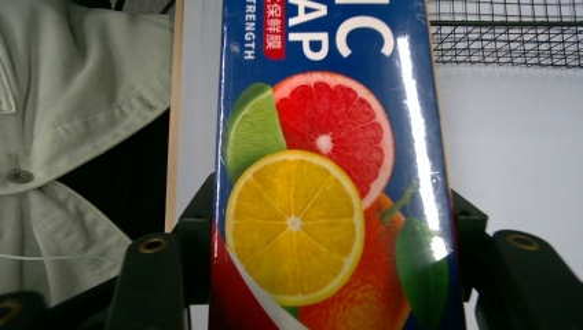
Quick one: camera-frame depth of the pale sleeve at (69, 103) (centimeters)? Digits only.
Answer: 28.8
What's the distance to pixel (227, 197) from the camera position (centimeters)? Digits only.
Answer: 7.4
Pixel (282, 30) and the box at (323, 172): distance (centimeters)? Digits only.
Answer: 4.2
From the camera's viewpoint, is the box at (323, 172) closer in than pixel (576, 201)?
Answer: Yes.
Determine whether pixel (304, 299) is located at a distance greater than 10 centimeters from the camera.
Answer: No.
